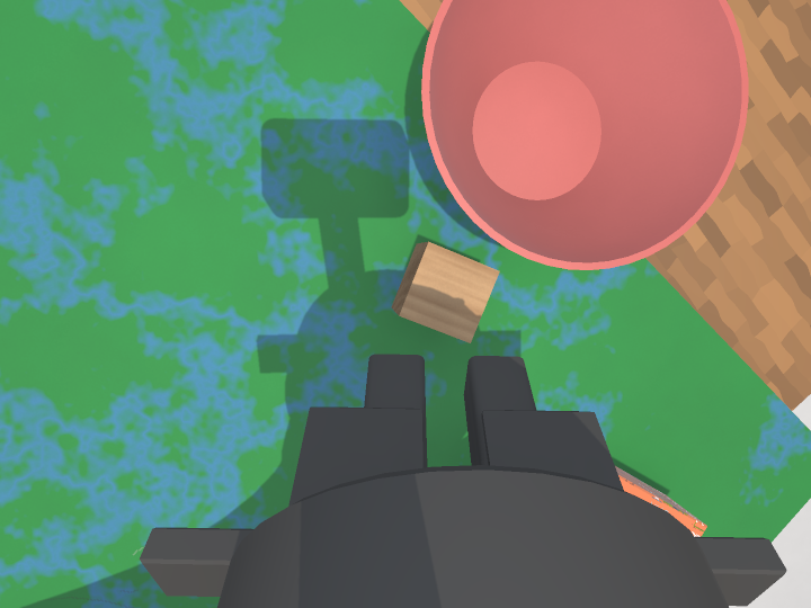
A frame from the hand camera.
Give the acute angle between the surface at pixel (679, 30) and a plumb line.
approximately 29 degrees
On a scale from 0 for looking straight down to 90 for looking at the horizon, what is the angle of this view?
approximately 9 degrees
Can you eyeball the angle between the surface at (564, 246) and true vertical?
approximately 29 degrees
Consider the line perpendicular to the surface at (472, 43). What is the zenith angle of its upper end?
approximately 58 degrees
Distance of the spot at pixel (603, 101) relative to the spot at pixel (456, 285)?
approximately 10 cm
